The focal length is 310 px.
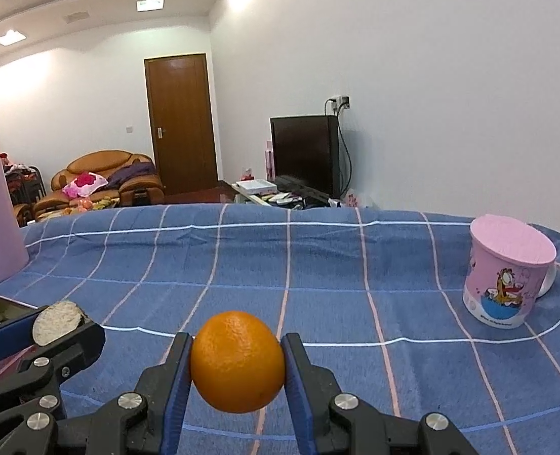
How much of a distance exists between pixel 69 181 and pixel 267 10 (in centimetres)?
294.5

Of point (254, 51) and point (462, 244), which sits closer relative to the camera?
point (462, 244)

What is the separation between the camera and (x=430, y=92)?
1.037m

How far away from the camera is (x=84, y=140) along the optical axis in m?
3.504

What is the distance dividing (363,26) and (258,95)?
1.557 meters

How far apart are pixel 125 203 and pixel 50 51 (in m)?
2.750

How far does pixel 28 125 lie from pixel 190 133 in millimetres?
2381

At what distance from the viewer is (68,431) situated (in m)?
0.051

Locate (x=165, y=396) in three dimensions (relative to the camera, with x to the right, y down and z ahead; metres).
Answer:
(-0.030, 0.045, 0.070)

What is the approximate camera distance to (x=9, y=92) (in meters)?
2.802

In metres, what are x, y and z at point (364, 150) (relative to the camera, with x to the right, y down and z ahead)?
(0.436, -0.396, 1.524)

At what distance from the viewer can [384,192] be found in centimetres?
144.9

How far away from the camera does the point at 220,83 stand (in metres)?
3.801

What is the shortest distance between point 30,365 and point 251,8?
310.6cm

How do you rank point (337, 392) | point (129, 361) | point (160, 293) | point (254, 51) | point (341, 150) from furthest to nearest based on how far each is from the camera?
point (254, 51)
point (341, 150)
point (160, 293)
point (129, 361)
point (337, 392)

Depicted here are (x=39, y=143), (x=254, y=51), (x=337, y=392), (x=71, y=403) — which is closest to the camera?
(x=337, y=392)

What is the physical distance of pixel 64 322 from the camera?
12.6 cm

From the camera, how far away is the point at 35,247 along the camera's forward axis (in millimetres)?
439

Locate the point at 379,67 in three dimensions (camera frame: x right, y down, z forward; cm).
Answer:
(48.1, -74.7, 126.0)

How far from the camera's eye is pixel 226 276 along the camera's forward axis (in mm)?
353

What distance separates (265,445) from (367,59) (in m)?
1.568

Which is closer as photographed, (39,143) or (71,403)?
(71,403)
